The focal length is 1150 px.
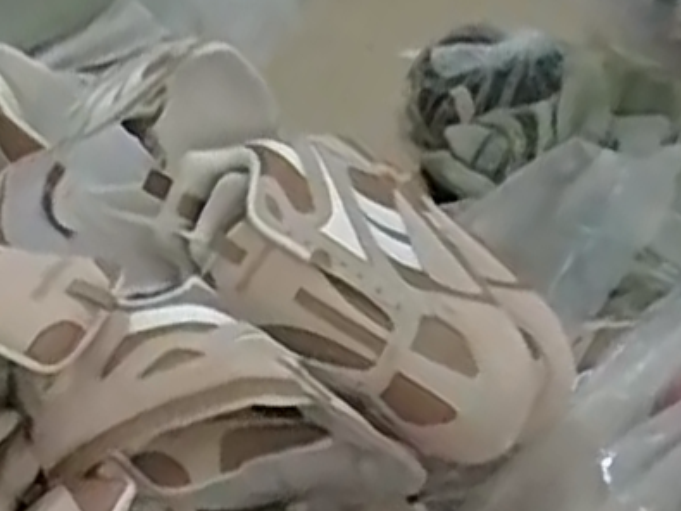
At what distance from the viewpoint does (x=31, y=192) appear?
2.294 feet

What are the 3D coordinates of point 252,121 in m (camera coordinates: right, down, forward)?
(-0.061, -0.092, 0.801)

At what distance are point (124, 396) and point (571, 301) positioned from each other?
45.4cm

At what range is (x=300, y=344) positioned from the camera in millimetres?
710

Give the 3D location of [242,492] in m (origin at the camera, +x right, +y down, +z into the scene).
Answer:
(-0.065, 0.157, 0.761)

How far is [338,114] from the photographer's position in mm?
1566

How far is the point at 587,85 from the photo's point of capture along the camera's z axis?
117.4cm

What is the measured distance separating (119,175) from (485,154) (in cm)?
52.3

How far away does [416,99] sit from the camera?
4.495 feet

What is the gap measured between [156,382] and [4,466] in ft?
0.35

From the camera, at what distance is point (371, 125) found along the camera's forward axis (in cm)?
154.9

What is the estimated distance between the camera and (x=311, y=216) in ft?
2.35

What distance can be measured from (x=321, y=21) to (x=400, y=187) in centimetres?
88.0

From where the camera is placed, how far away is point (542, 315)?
30.39 inches

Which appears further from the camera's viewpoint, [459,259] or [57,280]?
[459,259]

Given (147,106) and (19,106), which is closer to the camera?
(19,106)

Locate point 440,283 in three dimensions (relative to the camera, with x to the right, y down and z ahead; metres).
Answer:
(0.063, 0.018, 0.722)

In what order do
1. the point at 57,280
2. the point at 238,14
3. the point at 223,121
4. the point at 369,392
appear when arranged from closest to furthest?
1. the point at 57,280
2. the point at 369,392
3. the point at 223,121
4. the point at 238,14

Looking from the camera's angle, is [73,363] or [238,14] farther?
[238,14]

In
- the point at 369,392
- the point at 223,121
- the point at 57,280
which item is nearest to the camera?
the point at 57,280

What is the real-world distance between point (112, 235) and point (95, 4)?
61.0 centimetres

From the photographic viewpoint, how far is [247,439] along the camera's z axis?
661 mm

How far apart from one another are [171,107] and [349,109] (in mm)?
725
